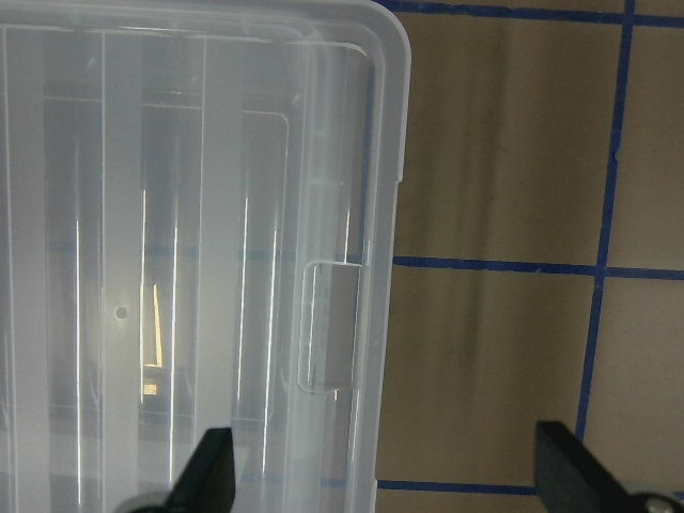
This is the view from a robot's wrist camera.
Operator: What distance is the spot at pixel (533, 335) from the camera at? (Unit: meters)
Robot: About 0.506 m from the camera.
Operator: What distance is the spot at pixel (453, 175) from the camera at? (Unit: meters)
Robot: About 0.484 m from the camera.
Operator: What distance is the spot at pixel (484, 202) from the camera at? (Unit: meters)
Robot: About 0.488 m from the camera.
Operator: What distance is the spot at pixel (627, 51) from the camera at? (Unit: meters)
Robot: About 0.469 m from the camera.
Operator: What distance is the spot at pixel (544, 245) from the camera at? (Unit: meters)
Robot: About 0.494 m from the camera.
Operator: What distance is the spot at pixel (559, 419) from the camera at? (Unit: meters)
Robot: About 0.519 m from the camera.
